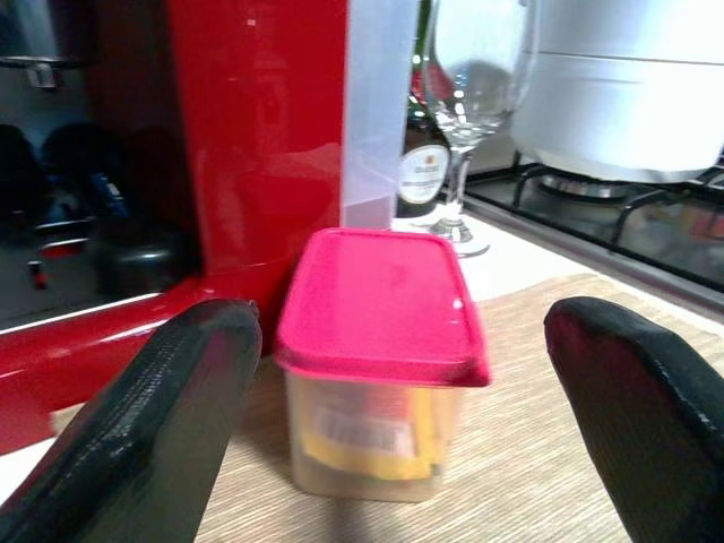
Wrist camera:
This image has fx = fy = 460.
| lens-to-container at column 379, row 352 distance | 139 millimetres |
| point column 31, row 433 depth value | 177 millimetres |
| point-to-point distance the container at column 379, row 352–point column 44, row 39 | 194 millimetres |
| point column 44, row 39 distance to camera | 190 millimetres |
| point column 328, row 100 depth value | 195 millimetres |
